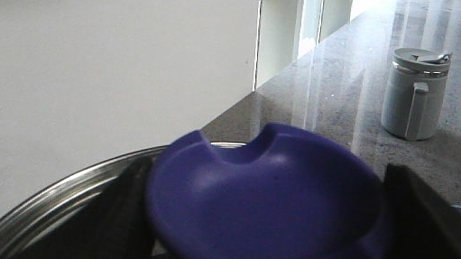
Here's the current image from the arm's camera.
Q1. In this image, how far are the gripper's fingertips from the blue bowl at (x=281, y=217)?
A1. About 16 mm.

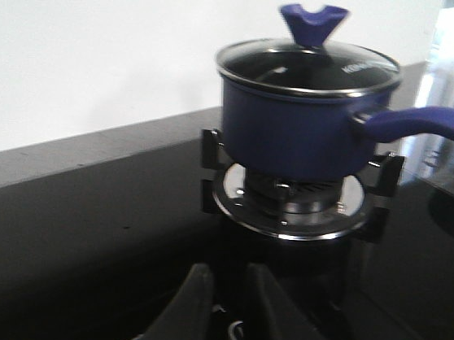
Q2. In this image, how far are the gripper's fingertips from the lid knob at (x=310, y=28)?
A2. About 273 mm.

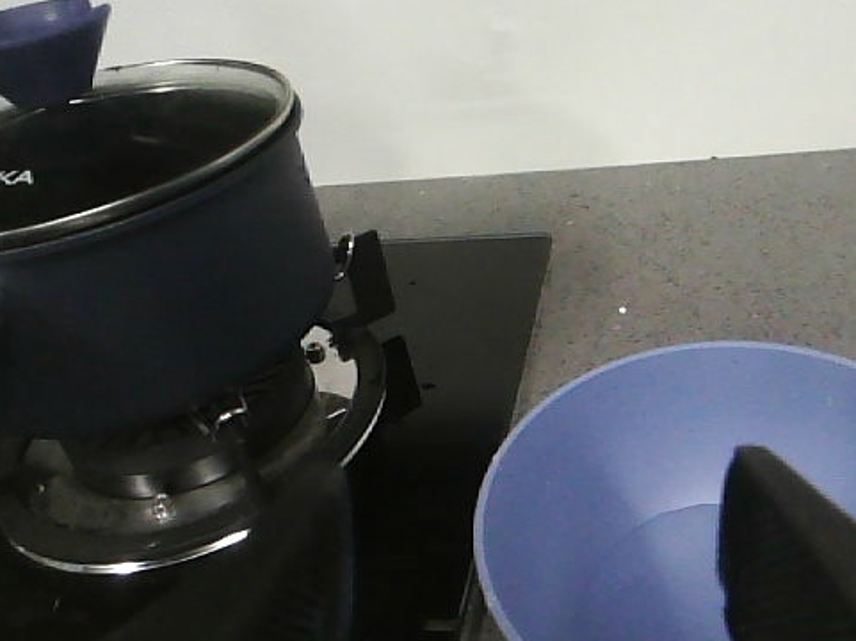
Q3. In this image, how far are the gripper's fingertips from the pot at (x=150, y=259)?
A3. About 226 mm.

